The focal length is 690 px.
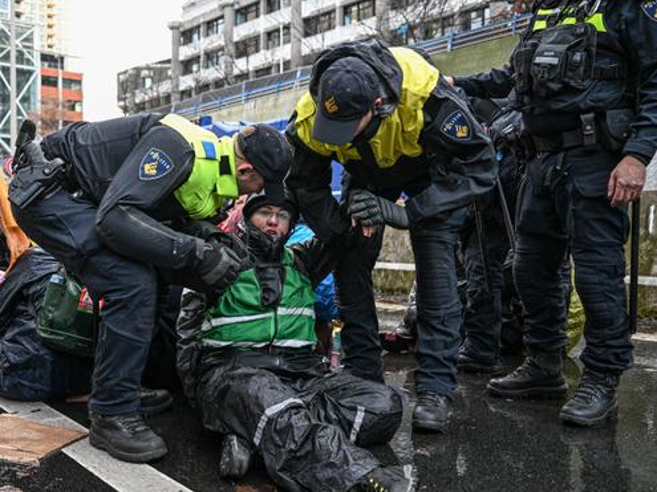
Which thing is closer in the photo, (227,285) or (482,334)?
(227,285)

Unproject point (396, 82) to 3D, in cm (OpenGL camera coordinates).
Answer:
(26, 63, -273)

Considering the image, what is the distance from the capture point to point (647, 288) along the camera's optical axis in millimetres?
6326

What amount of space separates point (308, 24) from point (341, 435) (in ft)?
166

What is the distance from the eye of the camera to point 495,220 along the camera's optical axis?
14.4ft

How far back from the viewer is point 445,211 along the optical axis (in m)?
3.05

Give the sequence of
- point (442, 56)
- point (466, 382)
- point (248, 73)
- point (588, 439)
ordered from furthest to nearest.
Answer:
point (248, 73) → point (442, 56) → point (466, 382) → point (588, 439)

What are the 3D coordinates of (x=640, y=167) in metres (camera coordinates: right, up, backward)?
(1.22, 0.31, -2.87)

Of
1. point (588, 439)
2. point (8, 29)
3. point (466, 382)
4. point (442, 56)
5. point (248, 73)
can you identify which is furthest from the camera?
point (248, 73)

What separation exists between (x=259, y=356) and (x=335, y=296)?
76 cm

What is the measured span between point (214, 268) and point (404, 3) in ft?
86.0

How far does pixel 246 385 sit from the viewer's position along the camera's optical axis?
8.36 ft

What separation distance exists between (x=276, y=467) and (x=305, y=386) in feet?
1.92

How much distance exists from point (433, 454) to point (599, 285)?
105 centimetres

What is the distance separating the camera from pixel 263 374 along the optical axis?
8.61 ft

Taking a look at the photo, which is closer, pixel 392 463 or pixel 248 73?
pixel 392 463

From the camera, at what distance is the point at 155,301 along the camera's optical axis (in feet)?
9.26

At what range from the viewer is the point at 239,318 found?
2900 mm

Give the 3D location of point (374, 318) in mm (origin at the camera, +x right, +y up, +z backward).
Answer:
(222, -356, -3421)

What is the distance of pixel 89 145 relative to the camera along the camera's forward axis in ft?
9.60

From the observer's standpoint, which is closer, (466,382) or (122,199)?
(122,199)

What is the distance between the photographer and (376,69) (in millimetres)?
2684

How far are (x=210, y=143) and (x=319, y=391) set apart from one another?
43.1 inches
